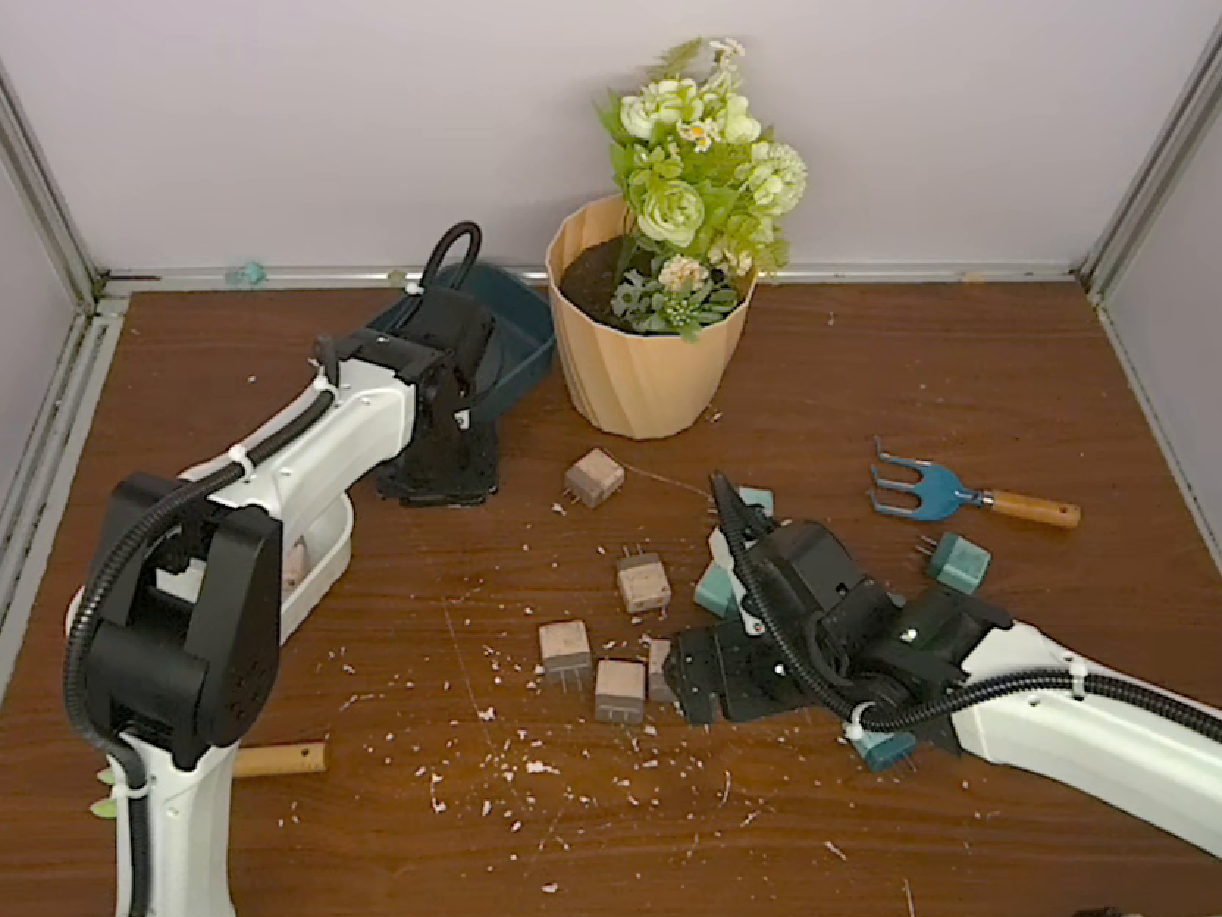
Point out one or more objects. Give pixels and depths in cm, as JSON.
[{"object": "artificial green flower plant", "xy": [710, 191], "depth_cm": 91.9}, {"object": "peach ribbed flower pot", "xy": [635, 382], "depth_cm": 99.1}, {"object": "blue garden rake wooden handle", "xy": [942, 493], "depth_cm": 104.7}]
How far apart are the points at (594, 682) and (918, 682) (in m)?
0.369
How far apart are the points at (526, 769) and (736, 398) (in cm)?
43.9
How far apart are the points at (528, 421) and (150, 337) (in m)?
0.445
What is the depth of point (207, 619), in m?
0.533
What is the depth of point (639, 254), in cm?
101.2
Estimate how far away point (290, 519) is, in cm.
57.8
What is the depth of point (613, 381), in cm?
100.0
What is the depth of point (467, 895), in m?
0.820
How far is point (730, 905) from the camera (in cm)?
81.2
